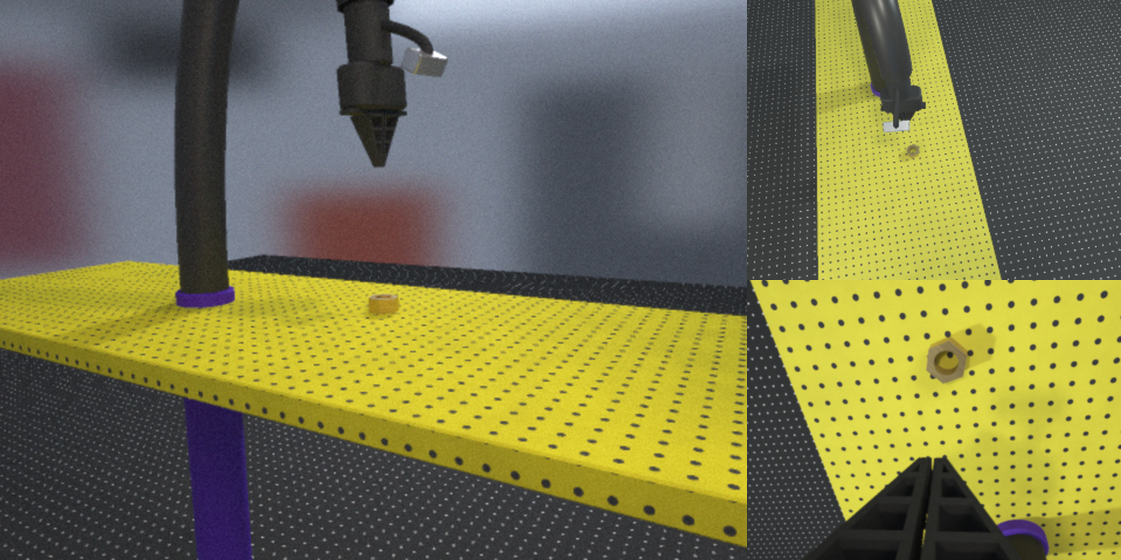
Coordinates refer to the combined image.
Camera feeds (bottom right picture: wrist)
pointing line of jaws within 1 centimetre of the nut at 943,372 no
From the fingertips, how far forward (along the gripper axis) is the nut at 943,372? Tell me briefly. 18.6 centimetres from the fingertips.
